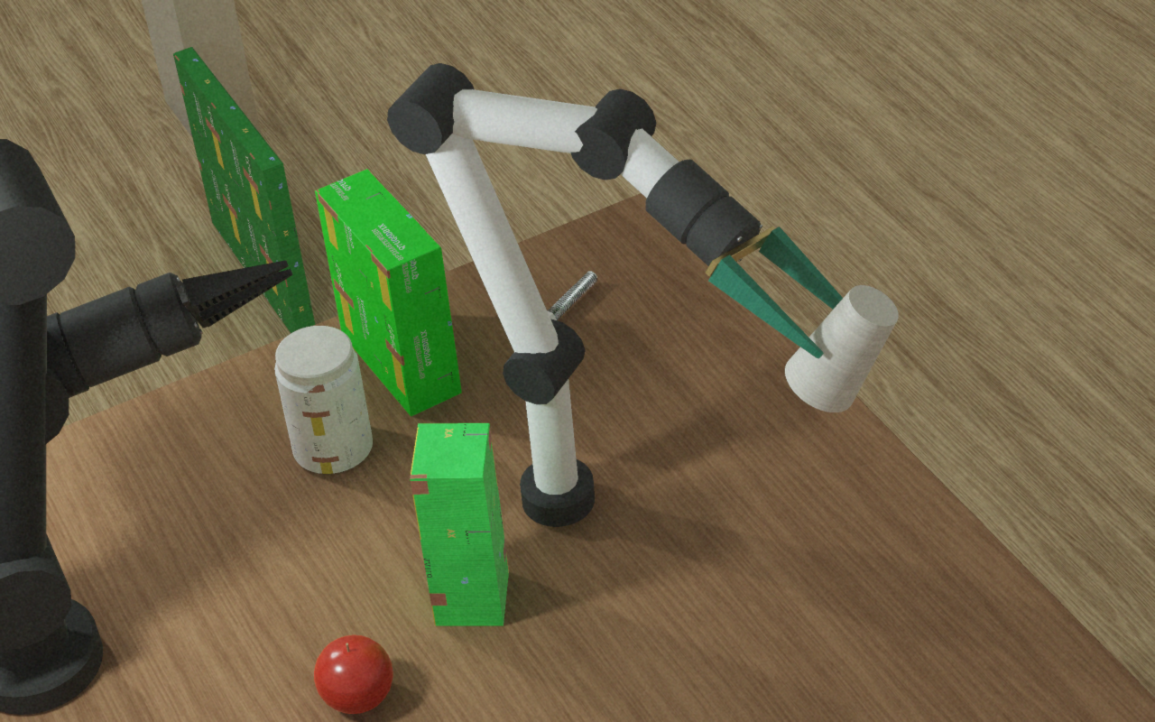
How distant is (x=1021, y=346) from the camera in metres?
3.567

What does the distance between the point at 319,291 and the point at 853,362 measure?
2.037 metres

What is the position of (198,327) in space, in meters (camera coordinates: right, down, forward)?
(-0.347, -0.031, 1.978)

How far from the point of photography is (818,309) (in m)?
3.667

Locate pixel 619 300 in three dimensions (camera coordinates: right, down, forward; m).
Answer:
(0.048, -0.070, 2.482)

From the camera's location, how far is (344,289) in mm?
2384

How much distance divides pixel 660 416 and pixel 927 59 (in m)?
2.033

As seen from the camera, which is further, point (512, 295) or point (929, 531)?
point (929, 531)

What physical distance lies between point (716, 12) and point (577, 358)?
234.9 centimetres

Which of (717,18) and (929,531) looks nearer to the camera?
(929,531)

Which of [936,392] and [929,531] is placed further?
[936,392]

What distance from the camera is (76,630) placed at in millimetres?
2122

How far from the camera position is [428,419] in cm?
235.8

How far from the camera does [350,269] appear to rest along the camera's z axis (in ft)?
7.650

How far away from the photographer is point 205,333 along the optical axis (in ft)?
12.220

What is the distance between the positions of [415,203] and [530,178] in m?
0.216

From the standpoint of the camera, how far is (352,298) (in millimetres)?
2371
